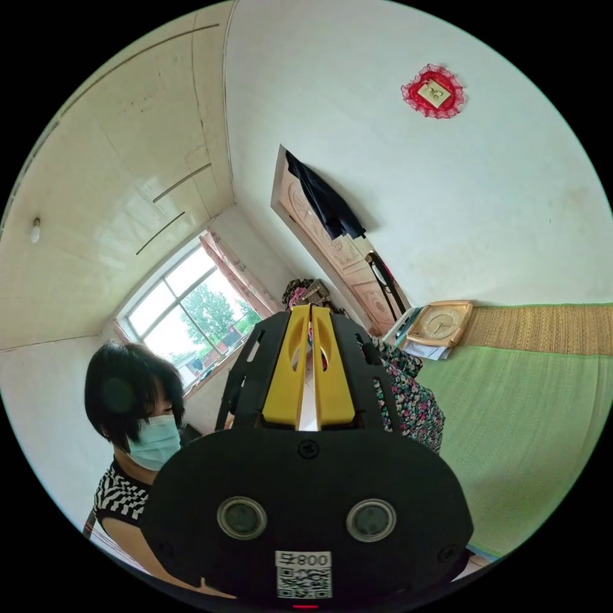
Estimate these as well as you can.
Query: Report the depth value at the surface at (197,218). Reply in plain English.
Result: Somewhere near 2.47 m.
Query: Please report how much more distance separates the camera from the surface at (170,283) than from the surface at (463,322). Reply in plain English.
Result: My estimate is 2.28 m.
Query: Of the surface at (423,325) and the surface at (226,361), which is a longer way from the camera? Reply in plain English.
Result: Looks like the surface at (226,361).
